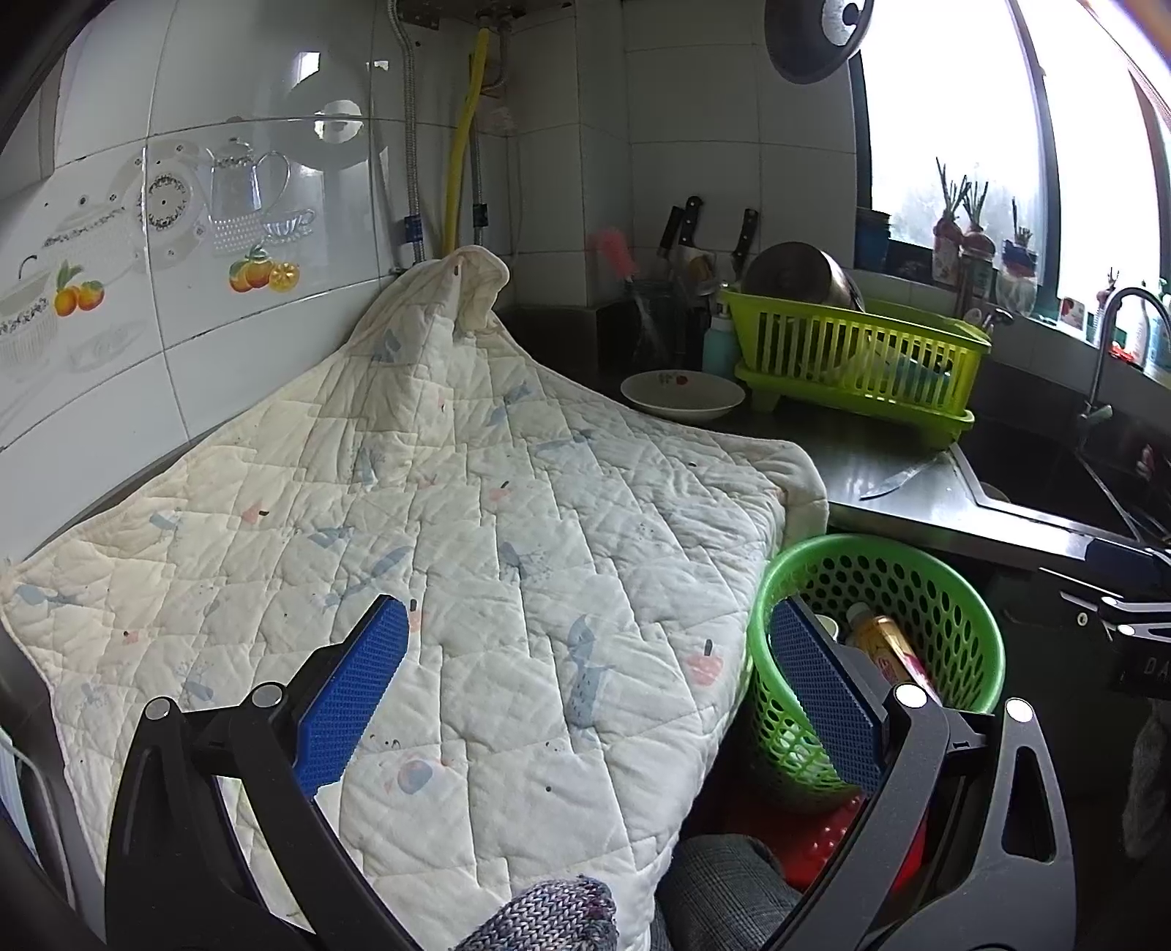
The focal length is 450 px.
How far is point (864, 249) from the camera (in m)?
0.709
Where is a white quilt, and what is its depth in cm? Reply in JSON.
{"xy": [575, 553], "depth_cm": 37.3}
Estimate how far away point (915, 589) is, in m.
0.396
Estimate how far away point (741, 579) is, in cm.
34.1
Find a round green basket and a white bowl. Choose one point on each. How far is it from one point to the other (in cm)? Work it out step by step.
Round green basket: at (949, 625), depth ≈ 34.7 cm
White bowl: at (672, 394), depth ≈ 69.4 cm
Difference across the image ≈ 38.2 cm
Depth difference = 69.4 - 34.7 = 34.7 cm
Distance = sqrt(difference across the image^2 + depth difference^2) = sqrt(38.2^2 + 34.7^2) = 51.6 cm
